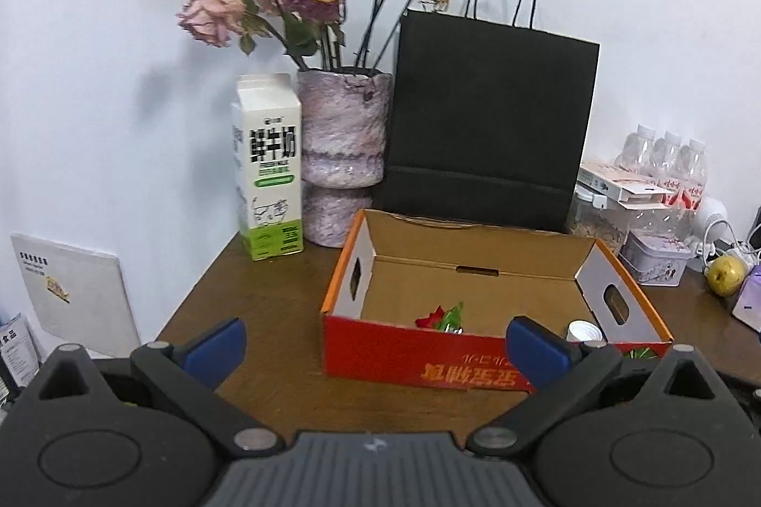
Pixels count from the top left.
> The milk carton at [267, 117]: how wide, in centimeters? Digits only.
8.0
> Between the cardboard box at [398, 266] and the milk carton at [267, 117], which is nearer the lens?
milk carton
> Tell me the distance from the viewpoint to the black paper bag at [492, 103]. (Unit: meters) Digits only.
0.480
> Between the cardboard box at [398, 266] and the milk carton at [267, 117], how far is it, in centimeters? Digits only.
25.1
